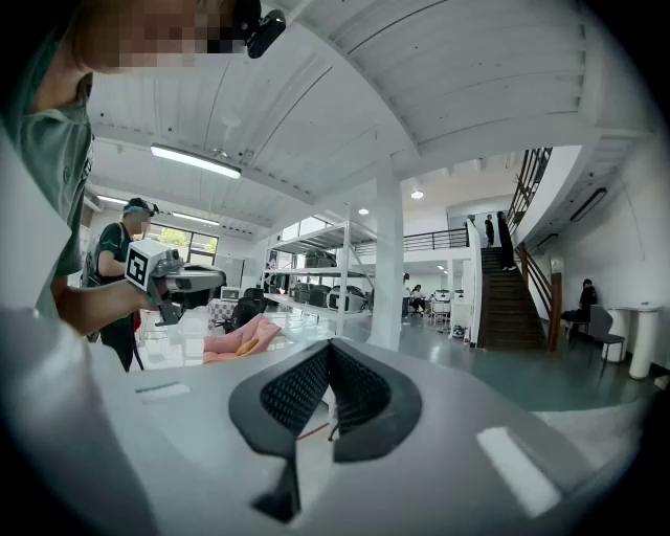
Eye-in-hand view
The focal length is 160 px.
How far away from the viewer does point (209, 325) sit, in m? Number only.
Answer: 2.20
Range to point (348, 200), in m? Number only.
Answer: 2.42
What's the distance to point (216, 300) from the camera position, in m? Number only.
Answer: 2.36
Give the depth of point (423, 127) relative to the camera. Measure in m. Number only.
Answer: 1.19
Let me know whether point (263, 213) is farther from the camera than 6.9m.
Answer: No.
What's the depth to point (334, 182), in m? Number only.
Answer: 2.40
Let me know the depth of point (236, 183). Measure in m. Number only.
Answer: 2.44
